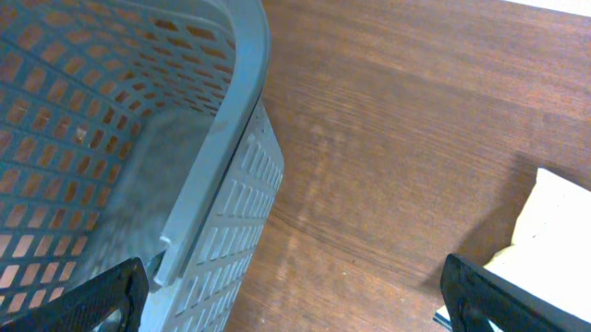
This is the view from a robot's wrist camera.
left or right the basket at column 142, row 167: left
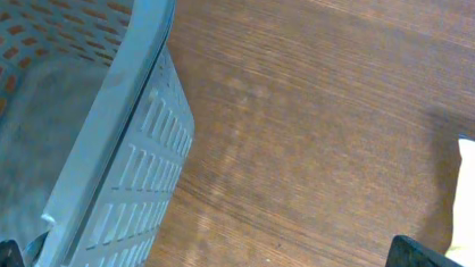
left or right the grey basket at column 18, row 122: left
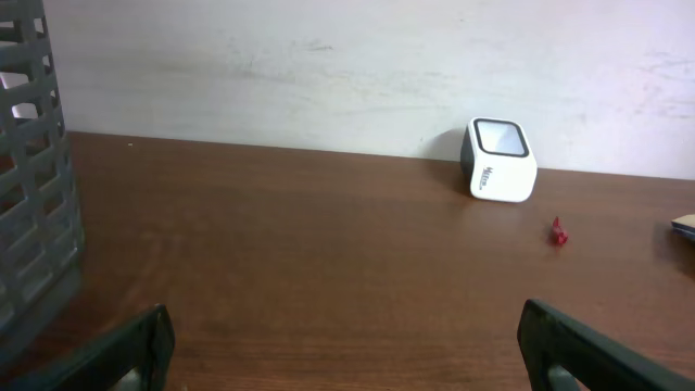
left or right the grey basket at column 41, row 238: left
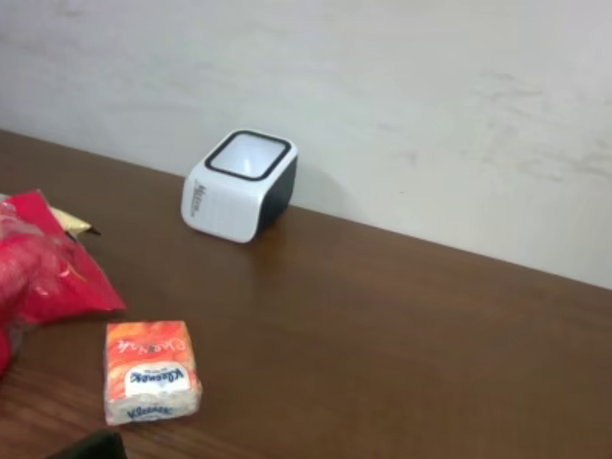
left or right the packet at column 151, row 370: left
